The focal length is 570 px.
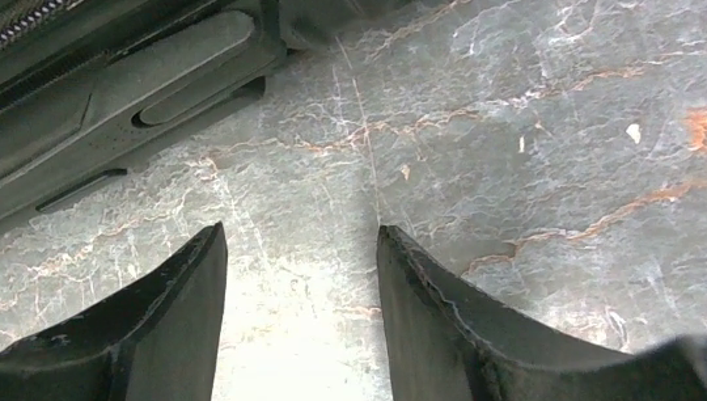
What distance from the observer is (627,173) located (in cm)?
18.3

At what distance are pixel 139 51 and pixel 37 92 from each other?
0.099ft

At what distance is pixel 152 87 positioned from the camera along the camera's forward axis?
0.134 meters

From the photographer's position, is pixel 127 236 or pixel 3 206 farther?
pixel 127 236

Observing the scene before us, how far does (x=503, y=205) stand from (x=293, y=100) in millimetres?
85

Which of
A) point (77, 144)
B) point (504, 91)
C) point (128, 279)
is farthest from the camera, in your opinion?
point (128, 279)

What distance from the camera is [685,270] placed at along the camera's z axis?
0.580ft

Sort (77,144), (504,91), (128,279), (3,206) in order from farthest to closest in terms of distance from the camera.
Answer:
(128,279), (504,91), (3,206), (77,144)

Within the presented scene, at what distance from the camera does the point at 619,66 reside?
0.186 metres

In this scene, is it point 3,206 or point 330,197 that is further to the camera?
point 330,197

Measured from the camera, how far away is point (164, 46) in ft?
0.434

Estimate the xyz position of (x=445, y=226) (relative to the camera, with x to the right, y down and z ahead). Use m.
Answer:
(0.031, 0.008, 0.196)

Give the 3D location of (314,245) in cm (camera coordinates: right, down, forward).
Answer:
(-1.5, 1.6, 20.8)

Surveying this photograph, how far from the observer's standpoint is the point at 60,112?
0.137m

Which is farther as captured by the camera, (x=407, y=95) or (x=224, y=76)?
(x=407, y=95)

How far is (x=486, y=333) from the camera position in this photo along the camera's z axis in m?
0.081

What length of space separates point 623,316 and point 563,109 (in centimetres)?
6.7

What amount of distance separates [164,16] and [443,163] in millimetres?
107

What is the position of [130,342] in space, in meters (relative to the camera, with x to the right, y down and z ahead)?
(-0.029, 0.019, 0.073)

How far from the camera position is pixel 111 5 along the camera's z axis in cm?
11.6

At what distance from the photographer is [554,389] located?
46 millimetres

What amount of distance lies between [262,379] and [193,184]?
80mm

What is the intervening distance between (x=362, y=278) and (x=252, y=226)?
0.047 m
